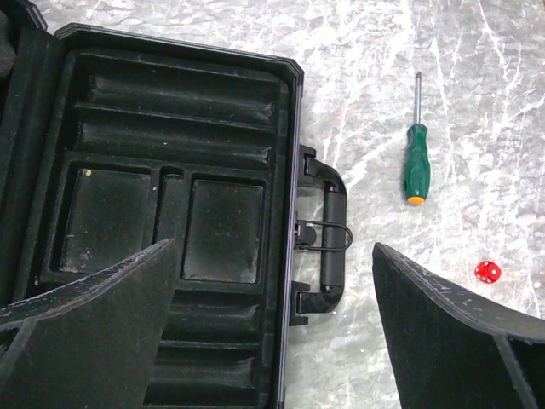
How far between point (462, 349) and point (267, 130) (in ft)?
0.970

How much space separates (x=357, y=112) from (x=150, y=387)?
0.329 metres

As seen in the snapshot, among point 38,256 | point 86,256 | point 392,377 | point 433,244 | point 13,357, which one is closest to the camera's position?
point 13,357

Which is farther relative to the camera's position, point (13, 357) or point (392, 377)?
point (392, 377)

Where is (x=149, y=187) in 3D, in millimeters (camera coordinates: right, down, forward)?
(-111, -16, 337)

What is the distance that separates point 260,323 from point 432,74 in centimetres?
34.3

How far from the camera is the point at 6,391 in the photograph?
6.3cm

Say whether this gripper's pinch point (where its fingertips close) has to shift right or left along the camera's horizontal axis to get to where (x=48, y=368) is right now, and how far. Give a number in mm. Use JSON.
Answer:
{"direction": "left", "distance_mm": 44}

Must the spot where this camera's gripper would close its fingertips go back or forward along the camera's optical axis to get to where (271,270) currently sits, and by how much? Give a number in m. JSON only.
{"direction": "forward", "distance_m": 0.164}

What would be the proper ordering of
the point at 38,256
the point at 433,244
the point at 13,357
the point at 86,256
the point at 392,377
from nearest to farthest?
the point at 13,357 → the point at 38,256 → the point at 86,256 → the point at 392,377 → the point at 433,244

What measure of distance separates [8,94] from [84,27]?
84 millimetres

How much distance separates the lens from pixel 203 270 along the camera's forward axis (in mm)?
331

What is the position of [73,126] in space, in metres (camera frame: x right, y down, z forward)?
(-0.176, -0.069, 0.332)

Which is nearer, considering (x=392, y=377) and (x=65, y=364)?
(x=65, y=364)

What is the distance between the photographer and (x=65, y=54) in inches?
12.75

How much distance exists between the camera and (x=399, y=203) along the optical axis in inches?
15.12

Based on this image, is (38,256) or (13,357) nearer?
(13,357)

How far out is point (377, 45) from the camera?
423 millimetres

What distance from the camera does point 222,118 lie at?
35.5 centimetres

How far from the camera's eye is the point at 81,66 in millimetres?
332

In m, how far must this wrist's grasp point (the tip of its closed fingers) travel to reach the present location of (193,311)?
0.196

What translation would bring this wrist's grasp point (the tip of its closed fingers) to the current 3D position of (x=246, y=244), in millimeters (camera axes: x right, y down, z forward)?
(-24, 19, 192)

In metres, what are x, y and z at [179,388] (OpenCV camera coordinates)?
(-0.074, 0.148, 0.295)

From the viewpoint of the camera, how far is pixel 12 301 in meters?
0.277

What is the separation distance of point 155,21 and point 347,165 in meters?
0.251

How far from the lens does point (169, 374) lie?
30.0 centimetres

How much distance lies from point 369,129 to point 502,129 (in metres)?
0.172
